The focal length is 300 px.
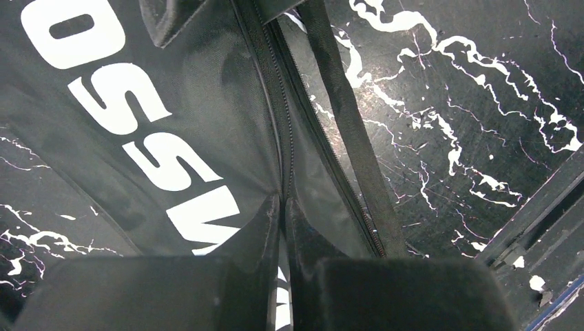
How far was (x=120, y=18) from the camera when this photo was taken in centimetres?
17.9

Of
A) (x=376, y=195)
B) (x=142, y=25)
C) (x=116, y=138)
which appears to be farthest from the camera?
(x=376, y=195)

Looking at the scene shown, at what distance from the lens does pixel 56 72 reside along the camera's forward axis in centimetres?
18.6

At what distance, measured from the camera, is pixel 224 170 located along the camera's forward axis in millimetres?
213

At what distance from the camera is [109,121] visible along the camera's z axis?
198 millimetres

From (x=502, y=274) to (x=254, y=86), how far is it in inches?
10.54

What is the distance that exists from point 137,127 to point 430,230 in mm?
234

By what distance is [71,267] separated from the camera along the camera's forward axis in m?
0.03

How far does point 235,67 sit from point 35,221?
0.19 metres

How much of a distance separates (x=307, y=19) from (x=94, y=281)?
197 millimetres

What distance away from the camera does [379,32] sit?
0.651ft

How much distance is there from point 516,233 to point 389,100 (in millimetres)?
165

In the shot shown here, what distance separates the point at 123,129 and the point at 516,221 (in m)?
0.31

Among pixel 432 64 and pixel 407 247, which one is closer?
pixel 432 64

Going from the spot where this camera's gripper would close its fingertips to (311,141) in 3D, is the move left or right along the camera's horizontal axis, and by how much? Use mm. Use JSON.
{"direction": "right", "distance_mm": 20}

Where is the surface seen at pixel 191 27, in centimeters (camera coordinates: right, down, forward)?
(-5.9, -8.7, 18.3)

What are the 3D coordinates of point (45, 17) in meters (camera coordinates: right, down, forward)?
(-0.144, -0.090, 0.176)

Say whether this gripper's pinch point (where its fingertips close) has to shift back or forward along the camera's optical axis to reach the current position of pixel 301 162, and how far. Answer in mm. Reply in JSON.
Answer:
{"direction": "forward", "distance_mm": 65}

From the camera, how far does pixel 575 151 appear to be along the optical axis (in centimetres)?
23.1

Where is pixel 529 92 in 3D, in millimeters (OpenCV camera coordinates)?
(178, -56, 216)

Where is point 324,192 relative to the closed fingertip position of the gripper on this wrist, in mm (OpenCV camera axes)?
(30, 0, 73)

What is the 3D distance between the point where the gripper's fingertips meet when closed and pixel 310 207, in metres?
0.08

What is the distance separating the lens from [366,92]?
209mm

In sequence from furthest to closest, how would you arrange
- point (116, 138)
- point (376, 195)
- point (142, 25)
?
point (376, 195) > point (116, 138) > point (142, 25)

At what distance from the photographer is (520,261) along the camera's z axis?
0.26 meters
